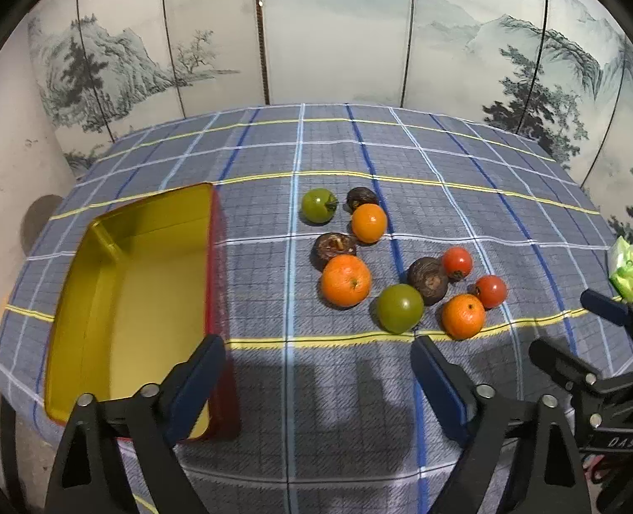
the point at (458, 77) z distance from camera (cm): 64.3
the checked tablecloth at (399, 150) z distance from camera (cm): 38.0
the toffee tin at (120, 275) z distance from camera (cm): 22.6
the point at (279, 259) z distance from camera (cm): 23.8
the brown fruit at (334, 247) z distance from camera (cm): 22.0
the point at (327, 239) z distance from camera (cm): 22.2
